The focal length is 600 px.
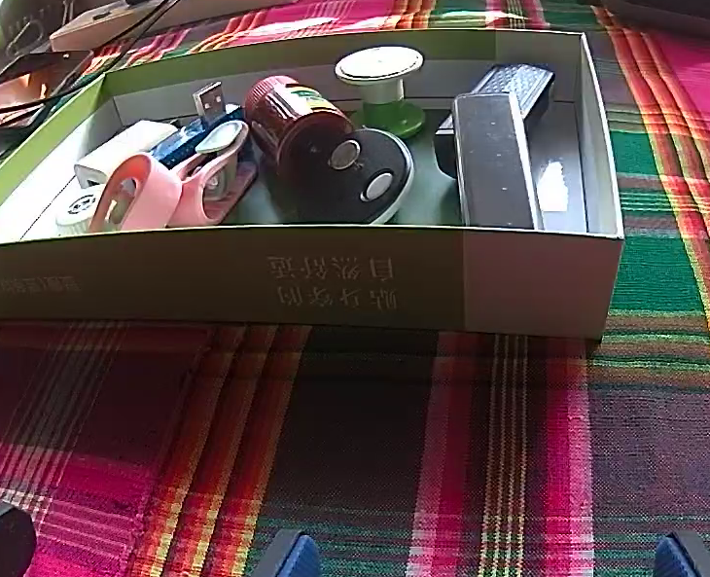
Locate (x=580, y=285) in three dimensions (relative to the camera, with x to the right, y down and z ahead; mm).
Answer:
(54, -2, 139)

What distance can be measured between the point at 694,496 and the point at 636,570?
0.024 meters

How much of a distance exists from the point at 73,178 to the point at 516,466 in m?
0.255

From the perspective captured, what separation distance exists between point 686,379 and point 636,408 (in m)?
0.018

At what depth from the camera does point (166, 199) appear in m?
0.194

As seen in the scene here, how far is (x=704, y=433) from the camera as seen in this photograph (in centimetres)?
12.3

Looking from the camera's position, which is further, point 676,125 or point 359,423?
point 676,125

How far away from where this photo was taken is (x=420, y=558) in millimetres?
116

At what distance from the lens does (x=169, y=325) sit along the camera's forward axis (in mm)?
183

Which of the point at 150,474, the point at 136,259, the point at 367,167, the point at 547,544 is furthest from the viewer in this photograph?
the point at 367,167

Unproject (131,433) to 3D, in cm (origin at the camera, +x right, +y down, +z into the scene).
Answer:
(-6.3, 3.7, 15.5)

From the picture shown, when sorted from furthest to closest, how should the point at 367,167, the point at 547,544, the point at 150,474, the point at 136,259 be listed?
the point at 367,167 > the point at 136,259 > the point at 150,474 > the point at 547,544

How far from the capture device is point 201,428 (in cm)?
15.2

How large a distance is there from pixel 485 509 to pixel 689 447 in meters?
0.052

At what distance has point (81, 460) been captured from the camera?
0.152m

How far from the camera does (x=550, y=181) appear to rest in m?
0.205

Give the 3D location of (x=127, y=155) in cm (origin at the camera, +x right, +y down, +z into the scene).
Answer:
(-9.5, -5.7, 23.3)

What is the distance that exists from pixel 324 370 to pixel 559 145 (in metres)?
0.133

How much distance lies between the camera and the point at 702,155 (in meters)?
0.213

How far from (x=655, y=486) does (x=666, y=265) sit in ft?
0.259

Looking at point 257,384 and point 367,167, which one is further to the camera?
point 367,167

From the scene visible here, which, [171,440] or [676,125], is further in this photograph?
[676,125]

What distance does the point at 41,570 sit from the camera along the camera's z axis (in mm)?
128
